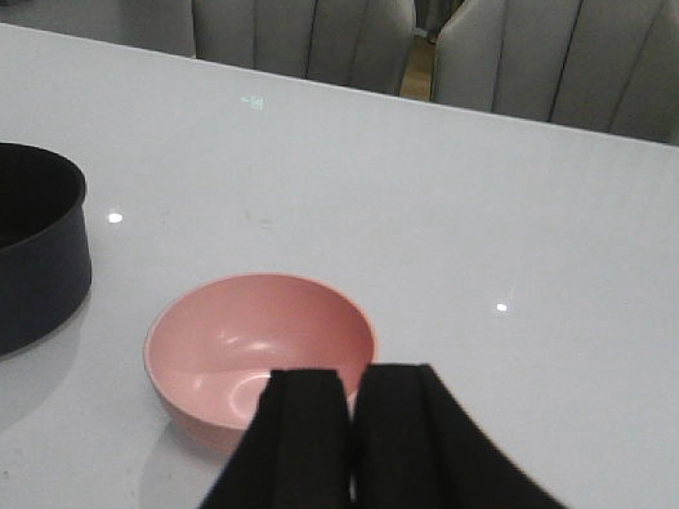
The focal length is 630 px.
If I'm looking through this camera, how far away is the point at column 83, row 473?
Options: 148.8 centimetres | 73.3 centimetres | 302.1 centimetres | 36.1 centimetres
36.1 centimetres
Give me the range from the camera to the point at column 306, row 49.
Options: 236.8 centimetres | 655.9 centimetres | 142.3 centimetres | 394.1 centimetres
142.3 centimetres
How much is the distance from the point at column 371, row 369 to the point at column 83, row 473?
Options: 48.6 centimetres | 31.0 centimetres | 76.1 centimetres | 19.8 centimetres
31.0 centimetres
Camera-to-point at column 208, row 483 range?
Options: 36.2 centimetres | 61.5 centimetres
36.2 centimetres
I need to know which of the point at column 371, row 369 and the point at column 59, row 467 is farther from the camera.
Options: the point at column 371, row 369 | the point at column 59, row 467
the point at column 59, row 467
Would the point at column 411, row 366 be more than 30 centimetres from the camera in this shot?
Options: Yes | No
No
